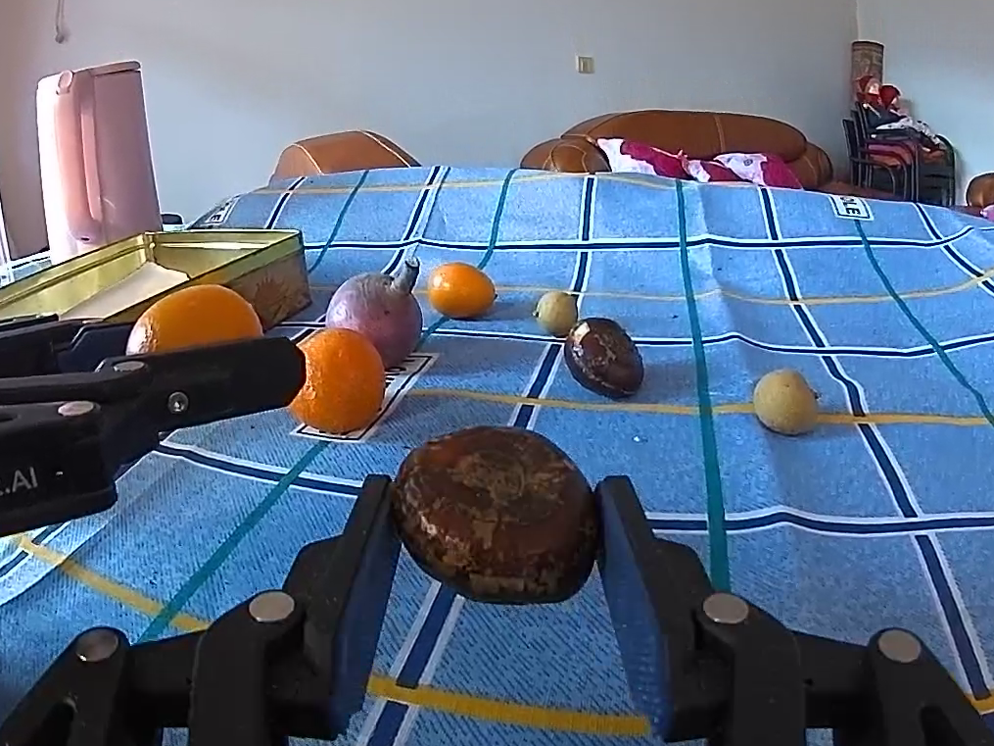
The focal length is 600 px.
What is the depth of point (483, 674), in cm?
13.3
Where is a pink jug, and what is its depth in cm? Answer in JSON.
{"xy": [95, 168], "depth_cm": 47.2}
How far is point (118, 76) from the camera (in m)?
0.477
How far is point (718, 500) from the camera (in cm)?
19.1
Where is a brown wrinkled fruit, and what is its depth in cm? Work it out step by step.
Position in the image: (497, 516)
Opposite edges: (393, 515), (596, 515)
Apparent size = 596 - 393 = 203 px
Physical size ≈ 3.7 cm
Distance = focal length × physical size / apparent size = 600 × 3.7 / 203 = 10.9 cm
